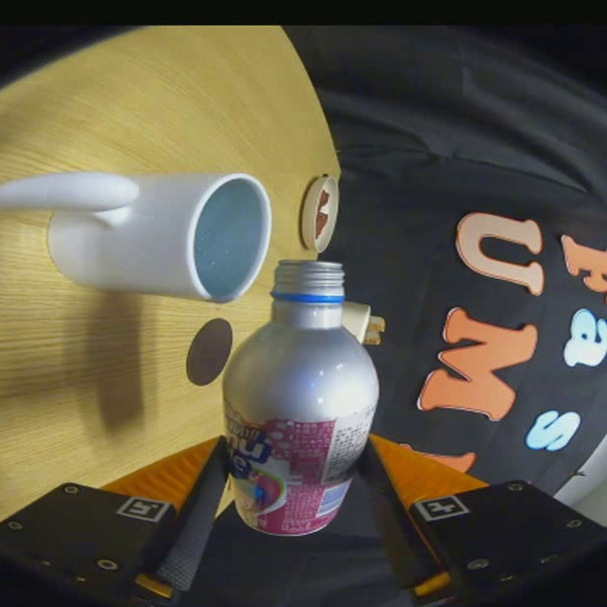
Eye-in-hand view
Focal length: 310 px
distance camera to the silver bottle (inches): 4
